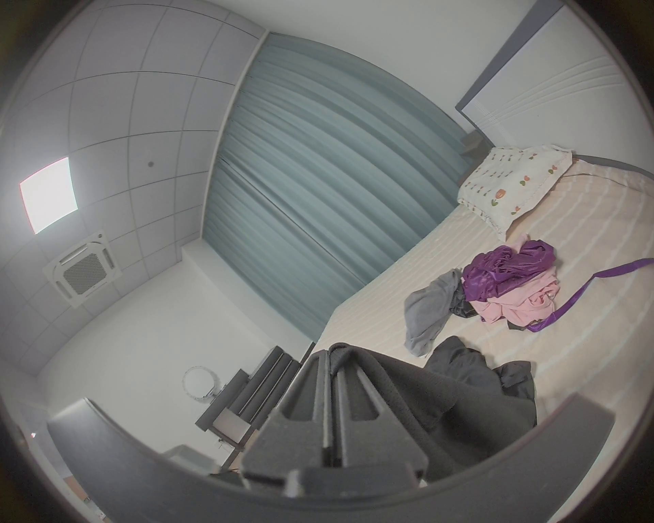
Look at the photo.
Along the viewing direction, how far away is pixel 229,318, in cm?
approximately 271.5 cm
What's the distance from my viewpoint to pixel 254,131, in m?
approximately 1.599 m
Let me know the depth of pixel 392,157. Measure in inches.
approximately 50.1 in
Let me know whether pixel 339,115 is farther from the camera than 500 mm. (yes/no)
yes
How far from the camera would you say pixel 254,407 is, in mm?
approximately 1856 mm
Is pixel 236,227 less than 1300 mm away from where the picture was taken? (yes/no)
no
